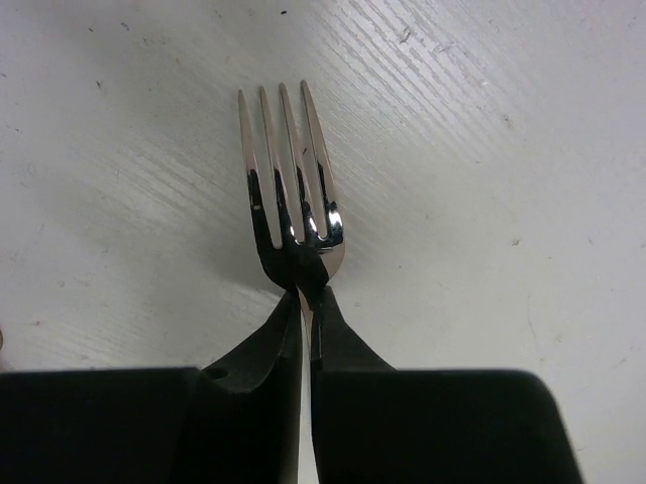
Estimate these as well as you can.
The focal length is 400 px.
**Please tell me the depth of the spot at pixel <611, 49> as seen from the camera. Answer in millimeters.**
122 mm

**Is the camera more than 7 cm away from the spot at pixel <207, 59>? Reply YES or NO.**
YES

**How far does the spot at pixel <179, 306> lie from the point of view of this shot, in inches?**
5.9 in

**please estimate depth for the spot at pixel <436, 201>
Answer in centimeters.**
14.1 cm

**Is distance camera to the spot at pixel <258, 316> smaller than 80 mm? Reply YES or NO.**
NO

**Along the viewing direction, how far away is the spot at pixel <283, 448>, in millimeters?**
66 mm

